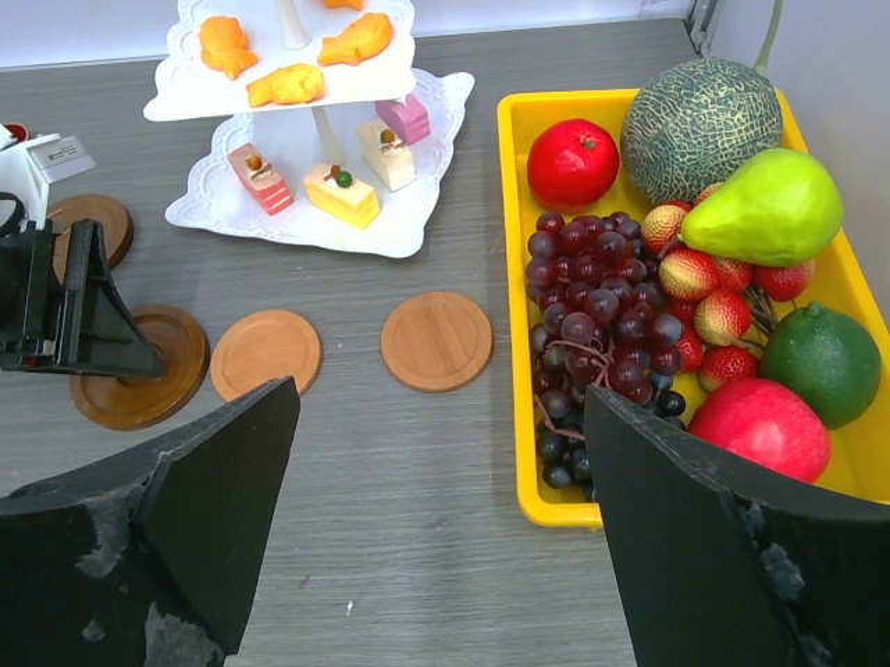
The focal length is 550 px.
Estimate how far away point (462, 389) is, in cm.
41.8
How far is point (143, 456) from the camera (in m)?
0.09
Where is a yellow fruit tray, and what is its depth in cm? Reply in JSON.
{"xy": [857, 471], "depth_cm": 36.3}
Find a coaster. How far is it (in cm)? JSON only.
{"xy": [437, 339], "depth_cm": 43.4}
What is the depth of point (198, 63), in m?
0.41
